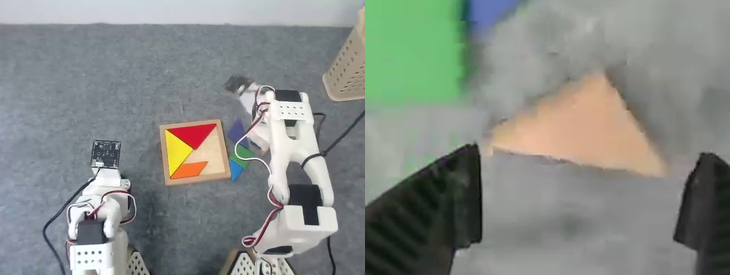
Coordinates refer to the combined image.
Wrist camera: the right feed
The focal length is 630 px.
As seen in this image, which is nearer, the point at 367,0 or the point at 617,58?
the point at 367,0

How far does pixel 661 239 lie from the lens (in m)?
0.186

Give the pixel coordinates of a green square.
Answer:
[383, 27]

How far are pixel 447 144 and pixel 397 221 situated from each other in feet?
0.201

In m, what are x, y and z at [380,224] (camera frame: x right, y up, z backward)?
(-0.027, -0.014, -0.104)

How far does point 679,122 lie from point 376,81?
3.09 inches

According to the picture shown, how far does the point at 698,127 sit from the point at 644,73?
0.022m

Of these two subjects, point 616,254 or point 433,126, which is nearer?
point 433,126

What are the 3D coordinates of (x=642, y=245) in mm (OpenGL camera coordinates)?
(27, -30, -186)

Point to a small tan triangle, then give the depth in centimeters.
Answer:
(579,129), 15.8 centimeters

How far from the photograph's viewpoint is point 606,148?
162 millimetres

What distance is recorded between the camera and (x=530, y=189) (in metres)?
0.174

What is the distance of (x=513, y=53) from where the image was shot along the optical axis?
15.5 cm

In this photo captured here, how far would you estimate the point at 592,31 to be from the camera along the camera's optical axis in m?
0.154

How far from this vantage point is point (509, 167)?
6.73 inches

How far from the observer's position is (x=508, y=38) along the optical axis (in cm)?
15.3

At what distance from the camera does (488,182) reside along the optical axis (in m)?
0.172

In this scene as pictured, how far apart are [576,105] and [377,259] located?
0.234 ft

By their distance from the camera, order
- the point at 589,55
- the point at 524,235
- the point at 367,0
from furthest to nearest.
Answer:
the point at 524,235 → the point at 589,55 → the point at 367,0
